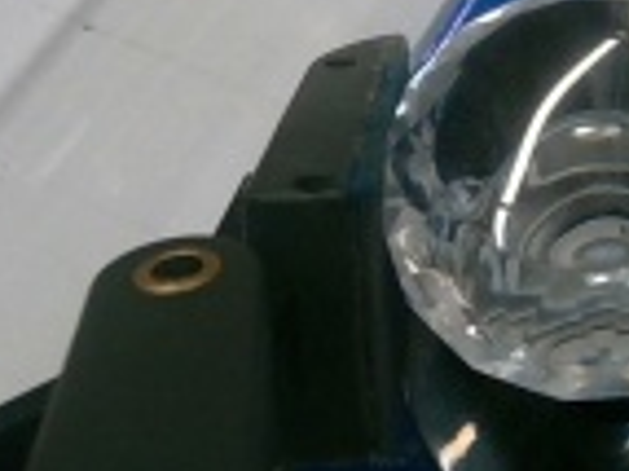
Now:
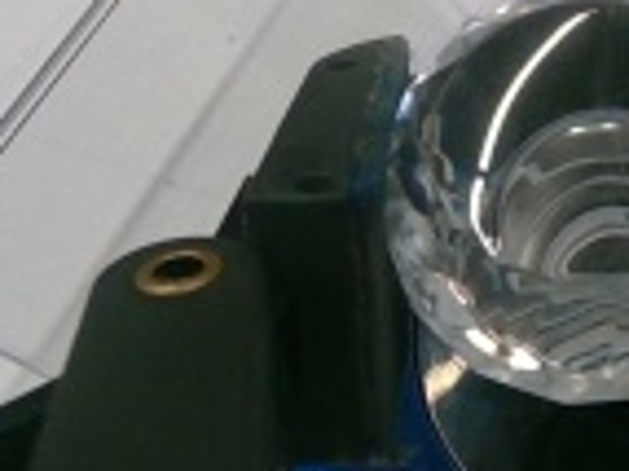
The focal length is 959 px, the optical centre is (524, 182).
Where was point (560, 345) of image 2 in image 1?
moved
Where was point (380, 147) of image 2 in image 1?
on the gripper
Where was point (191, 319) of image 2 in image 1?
on the gripper
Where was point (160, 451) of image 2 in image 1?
on the gripper
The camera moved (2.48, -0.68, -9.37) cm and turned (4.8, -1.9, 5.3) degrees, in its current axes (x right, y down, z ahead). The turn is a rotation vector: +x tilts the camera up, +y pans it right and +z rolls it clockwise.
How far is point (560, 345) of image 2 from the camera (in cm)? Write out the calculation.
Same point in image 1: it moved, so can't triangulate
Estimated depth ≈ 8.2 cm
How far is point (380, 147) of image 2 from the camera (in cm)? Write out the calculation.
Same point in image 1: it moves with the camera, so can't triangulate
Estimated depth ≈ 8.9 cm
